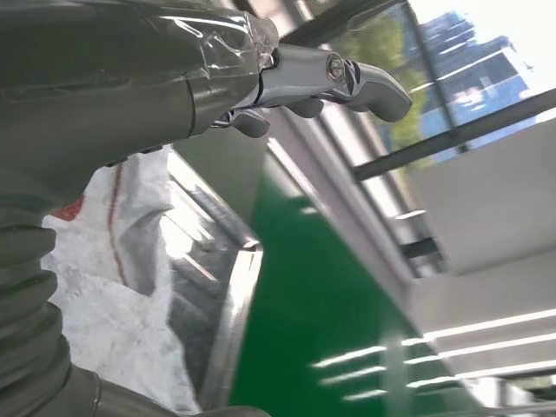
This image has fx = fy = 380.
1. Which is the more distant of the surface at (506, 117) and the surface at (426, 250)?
the surface at (426, 250)
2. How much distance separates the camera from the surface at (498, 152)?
about 2.51 m
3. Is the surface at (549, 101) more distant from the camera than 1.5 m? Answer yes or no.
yes
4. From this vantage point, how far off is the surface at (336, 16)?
about 2.38 m
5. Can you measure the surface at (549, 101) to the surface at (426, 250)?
about 1.50 m
